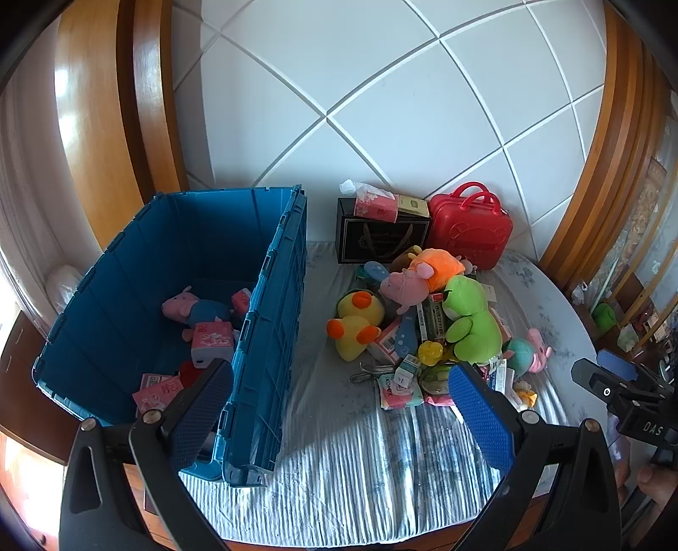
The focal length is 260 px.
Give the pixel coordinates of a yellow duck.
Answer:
(356, 324)

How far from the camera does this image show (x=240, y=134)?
0.579 metres

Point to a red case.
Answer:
[470,231]

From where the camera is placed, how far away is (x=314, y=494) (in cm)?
39.5

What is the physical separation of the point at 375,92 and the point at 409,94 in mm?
93

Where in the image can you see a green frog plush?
[472,322]

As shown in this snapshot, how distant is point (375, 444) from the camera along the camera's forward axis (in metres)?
0.479

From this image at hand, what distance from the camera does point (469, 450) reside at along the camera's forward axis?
0.450 m

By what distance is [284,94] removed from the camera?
0.515 metres

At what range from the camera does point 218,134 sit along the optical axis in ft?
1.835

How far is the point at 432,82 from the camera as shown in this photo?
50.9cm

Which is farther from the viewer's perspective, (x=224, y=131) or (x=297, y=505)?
(x=224, y=131)

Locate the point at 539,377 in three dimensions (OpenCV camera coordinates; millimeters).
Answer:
(584, 263, 556)

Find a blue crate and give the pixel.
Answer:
(270, 322)

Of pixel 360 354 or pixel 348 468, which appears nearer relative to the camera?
pixel 348 468

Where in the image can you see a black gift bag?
[381,237]

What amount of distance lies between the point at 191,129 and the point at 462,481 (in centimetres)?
107.9

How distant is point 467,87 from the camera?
0.498m

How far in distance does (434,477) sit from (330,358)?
1.247ft

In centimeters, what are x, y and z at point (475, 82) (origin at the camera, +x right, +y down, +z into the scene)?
(37.9, -56.5, 47.9)

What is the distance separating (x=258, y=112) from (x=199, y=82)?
0.188 meters

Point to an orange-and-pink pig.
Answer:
(424,271)
